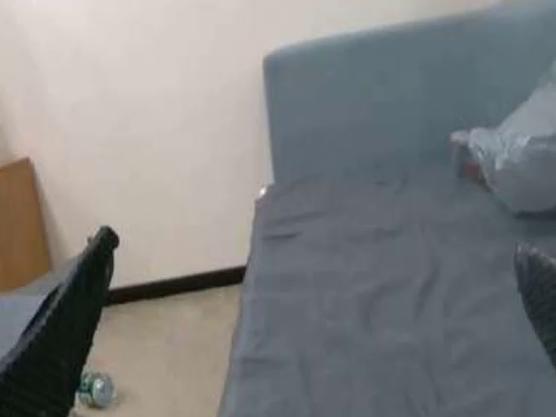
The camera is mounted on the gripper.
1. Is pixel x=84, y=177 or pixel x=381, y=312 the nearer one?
pixel x=381, y=312
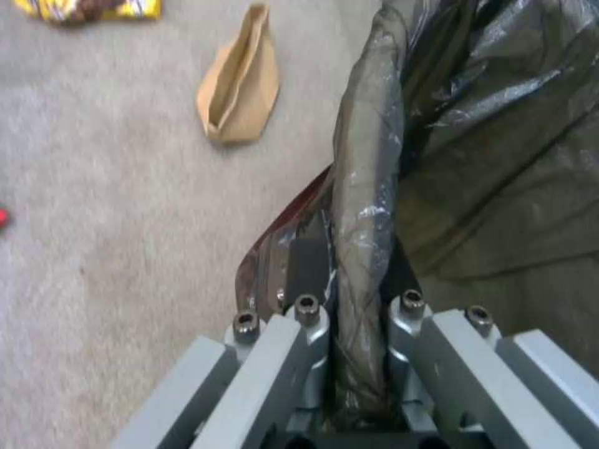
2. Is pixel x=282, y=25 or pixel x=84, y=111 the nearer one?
pixel x=84, y=111
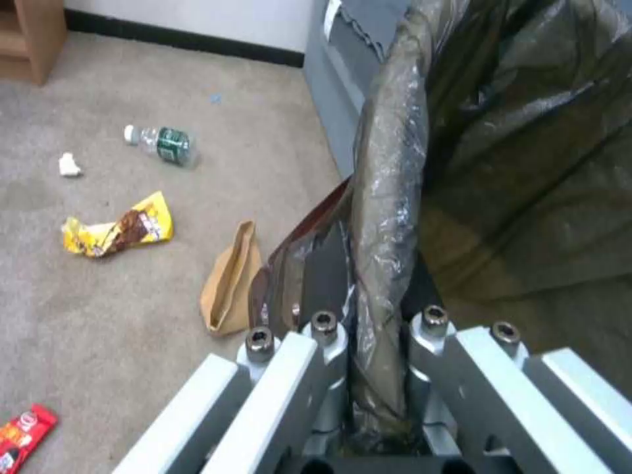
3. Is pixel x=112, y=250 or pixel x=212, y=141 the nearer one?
pixel x=112, y=250
